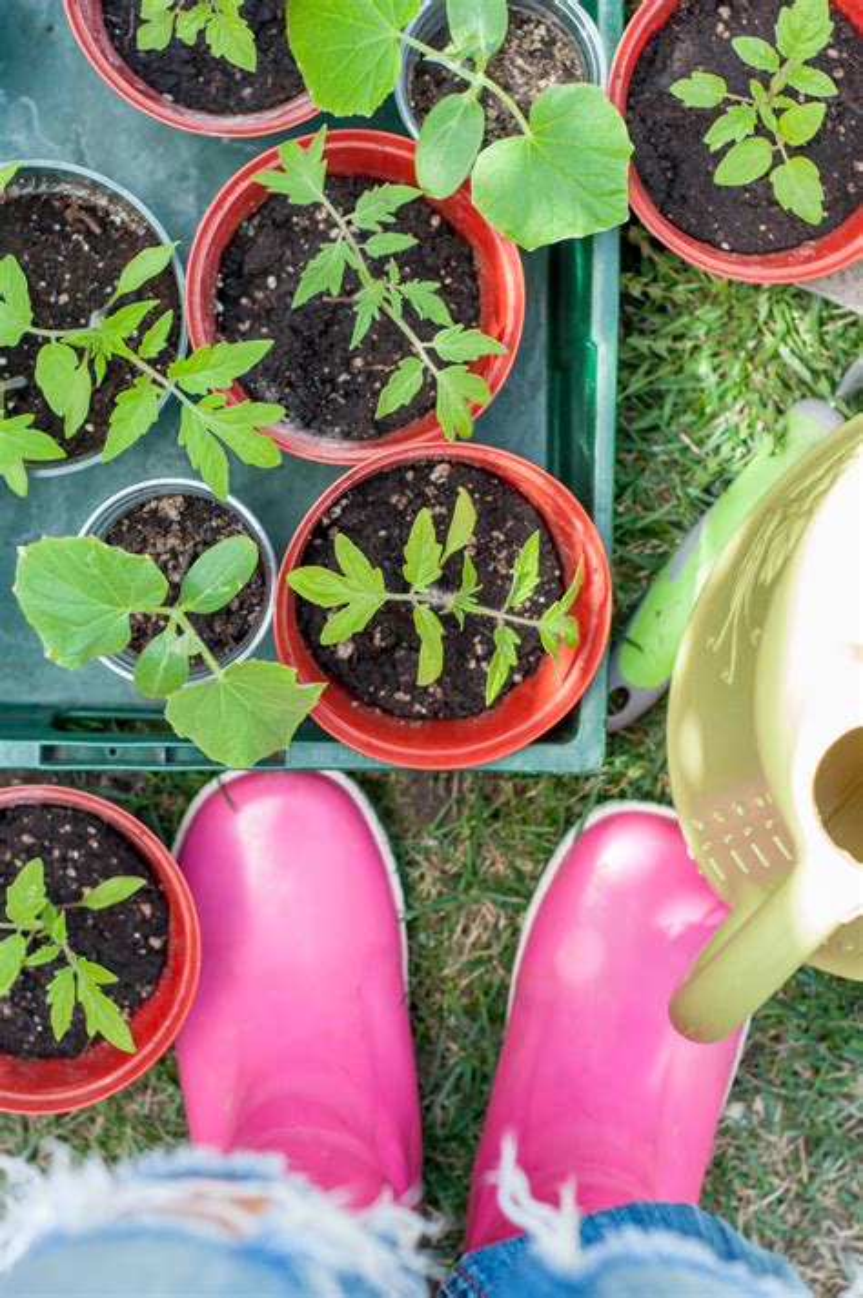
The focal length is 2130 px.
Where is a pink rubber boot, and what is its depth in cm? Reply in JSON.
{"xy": [607, 1029], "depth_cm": 96.3}
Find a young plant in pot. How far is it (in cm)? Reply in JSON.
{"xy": [357, 294], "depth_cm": 82.8}
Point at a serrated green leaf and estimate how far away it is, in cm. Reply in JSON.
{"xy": [558, 170], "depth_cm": 74.2}
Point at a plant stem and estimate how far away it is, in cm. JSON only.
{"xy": [372, 281], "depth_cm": 78.2}
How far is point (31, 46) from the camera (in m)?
0.880
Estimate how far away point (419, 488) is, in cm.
83.9
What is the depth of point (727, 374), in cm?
94.3
